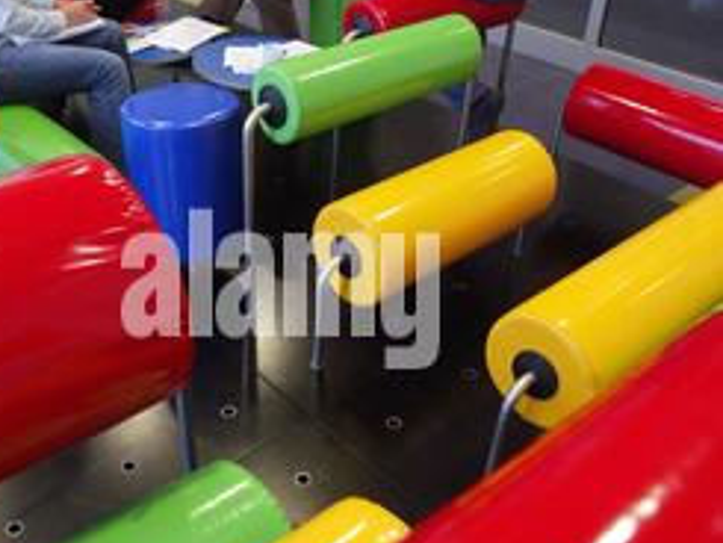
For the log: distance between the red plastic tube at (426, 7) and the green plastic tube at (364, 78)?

around 1.7 ft

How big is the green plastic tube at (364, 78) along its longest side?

around 1.4 ft

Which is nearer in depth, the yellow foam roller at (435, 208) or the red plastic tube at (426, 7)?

the yellow foam roller

